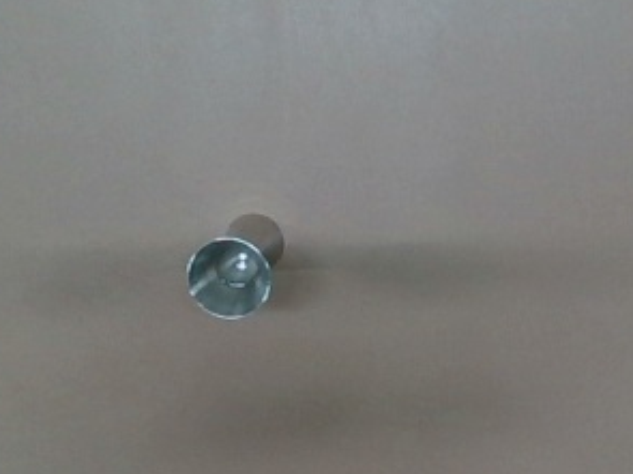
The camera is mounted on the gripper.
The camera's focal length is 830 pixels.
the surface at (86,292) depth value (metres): 0.61
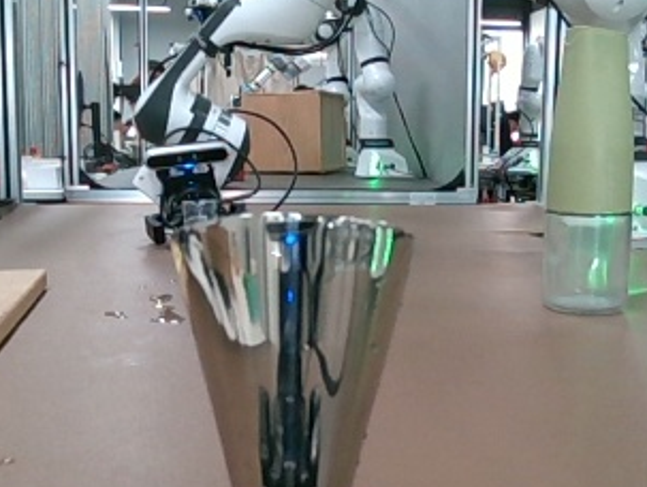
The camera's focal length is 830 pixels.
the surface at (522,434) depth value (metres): 0.40
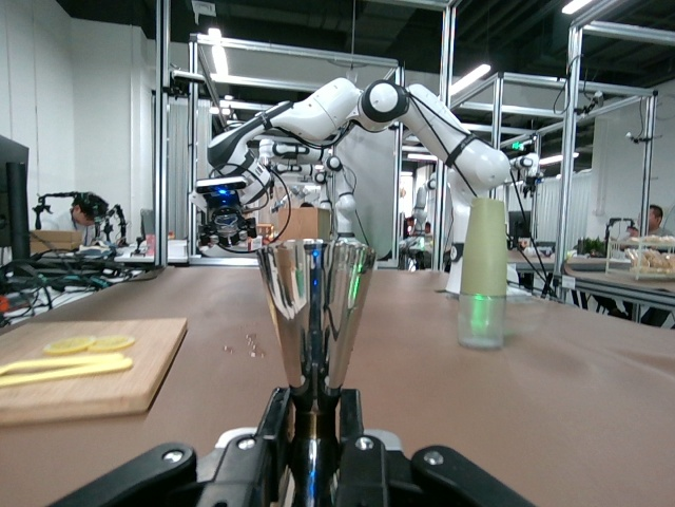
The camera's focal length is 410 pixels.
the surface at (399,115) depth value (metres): 0.91
